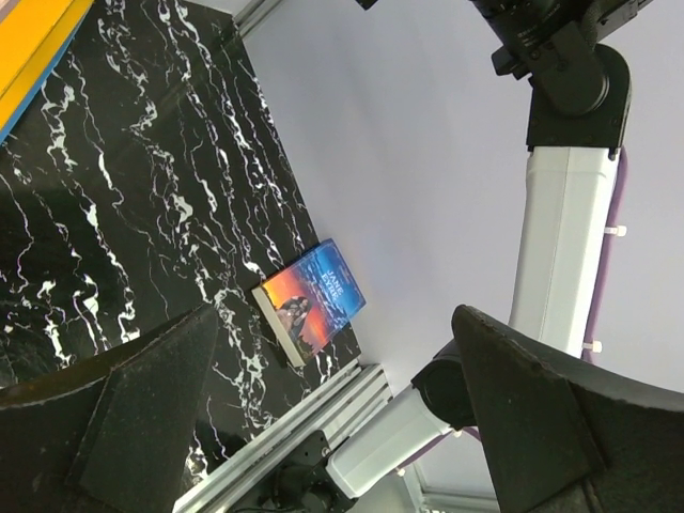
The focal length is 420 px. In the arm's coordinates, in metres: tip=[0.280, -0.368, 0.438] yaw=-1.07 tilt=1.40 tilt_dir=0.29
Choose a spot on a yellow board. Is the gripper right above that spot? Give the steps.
Yellow board: at (39, 26)
Where the gripper would land: (10, 398)
Gap right in the image ≈ -0.103 m (measured parallel to the ground, though from here the point appears right of the landing spot)
Gap up in the image ≈ 0.185 m
Image right, in the arm's axes = (cos(yaw), sin(yaw)) = (cos(-1.07), sin(-1.07)) = (0.480, -0.877)
Image up, in the arm's axes = (-sin(yaw), cos(yaw)) = (0.877, 0.480)
Move = gap right · image right + gap up · image up = -0.103 · (0.480, -0.877) + 0.185 · (0.877, 0.480) = (0.113, 0.179) m
New position = tip + move = (0.280, -0.368) + (0.113, 0.179) = (0.393, -0.189) m
Distance to move = √(0.113² + 0.179²) = 0.212 m
Lined up (within 0.02 m)? 0.212 ≥ 0.02, so no
